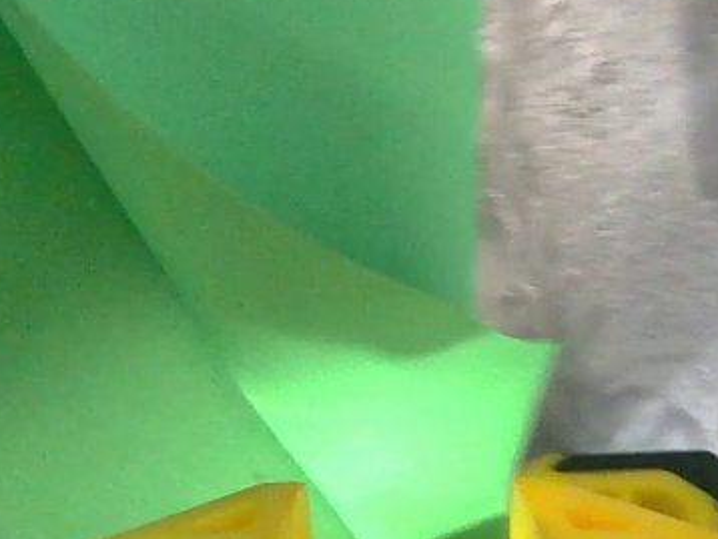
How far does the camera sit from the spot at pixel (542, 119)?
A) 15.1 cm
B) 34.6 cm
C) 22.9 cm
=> A)
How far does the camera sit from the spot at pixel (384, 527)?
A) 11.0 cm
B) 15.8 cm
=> B)
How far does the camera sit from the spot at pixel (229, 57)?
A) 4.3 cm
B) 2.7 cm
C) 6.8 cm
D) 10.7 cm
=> D)
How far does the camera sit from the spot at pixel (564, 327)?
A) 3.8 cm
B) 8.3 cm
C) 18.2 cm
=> C)
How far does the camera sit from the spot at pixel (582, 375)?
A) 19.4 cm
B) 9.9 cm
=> A)
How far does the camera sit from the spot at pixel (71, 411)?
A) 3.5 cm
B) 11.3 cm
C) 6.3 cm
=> B)
